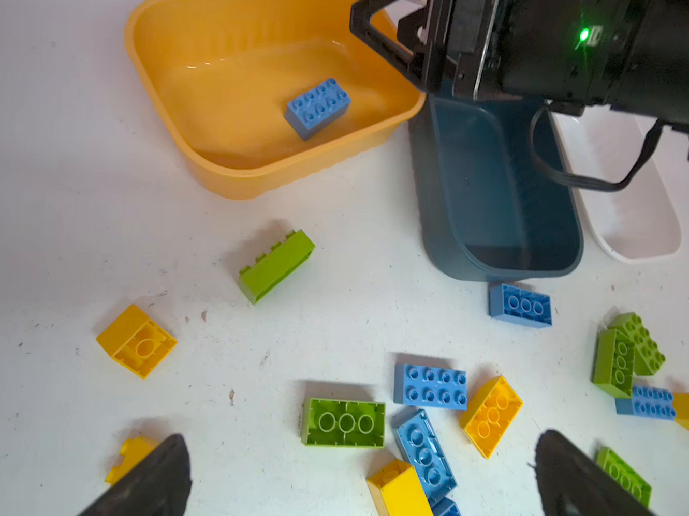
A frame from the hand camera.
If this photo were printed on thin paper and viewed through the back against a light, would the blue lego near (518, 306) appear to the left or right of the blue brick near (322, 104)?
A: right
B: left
B

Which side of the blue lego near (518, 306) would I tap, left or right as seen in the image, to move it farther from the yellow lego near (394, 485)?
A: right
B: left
B

